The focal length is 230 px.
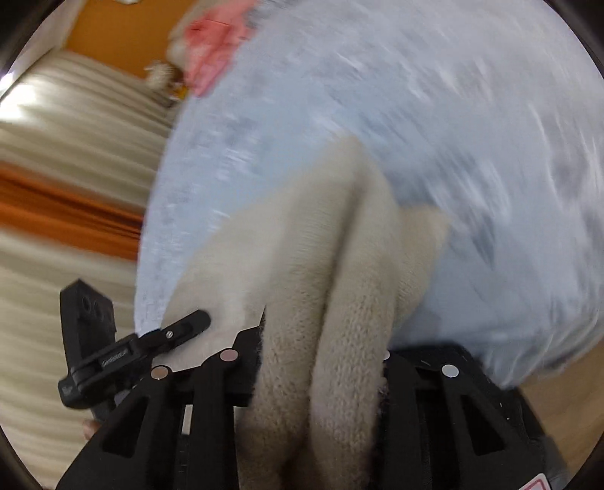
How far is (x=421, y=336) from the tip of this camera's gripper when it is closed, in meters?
0.10

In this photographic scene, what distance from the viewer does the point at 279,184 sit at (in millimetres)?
299

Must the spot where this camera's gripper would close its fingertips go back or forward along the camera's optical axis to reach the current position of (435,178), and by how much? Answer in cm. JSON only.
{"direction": "forward", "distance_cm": 4.7}

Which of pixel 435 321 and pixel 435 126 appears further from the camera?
pixel 435 126

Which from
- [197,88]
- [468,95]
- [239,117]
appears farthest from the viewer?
[197,88]

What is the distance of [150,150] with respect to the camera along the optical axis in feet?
4.93

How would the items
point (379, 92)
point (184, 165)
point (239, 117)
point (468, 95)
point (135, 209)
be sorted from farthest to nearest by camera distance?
point (135, 209)
point (184, 165)
point (239, 117)
point (379, 92)
point (468, 95)

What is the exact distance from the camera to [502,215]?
13.2cm

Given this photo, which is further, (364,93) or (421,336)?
(364,93)

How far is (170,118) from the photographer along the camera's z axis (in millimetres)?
1711

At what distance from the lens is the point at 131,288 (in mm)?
1176

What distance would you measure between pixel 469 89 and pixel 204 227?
46.8cm

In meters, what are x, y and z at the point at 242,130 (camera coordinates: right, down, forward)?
(-0.127, -0.258, 0.429)

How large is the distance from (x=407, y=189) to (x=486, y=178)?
0.08 metres

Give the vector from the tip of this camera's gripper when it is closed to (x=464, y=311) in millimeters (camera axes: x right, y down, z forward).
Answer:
(119, 6, 12)

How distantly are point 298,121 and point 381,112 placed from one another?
13.7 centimetres

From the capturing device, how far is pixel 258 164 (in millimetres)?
341

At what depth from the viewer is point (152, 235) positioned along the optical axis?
683 mm

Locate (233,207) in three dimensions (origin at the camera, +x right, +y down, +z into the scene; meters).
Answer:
(-0.112, -0.074, 0.360)

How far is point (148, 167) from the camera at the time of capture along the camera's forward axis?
1.47 metres

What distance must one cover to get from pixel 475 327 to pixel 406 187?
0.13 m

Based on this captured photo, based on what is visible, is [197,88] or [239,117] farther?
[197,88]

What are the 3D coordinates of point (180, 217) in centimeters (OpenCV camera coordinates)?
(-30.6, -9.1, 52.3)

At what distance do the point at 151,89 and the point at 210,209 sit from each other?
2383mm

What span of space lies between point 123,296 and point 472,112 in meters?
1.65

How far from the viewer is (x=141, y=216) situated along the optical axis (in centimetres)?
133.8

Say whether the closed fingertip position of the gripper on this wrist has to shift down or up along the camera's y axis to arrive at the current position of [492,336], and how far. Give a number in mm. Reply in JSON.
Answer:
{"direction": "down", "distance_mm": 24}
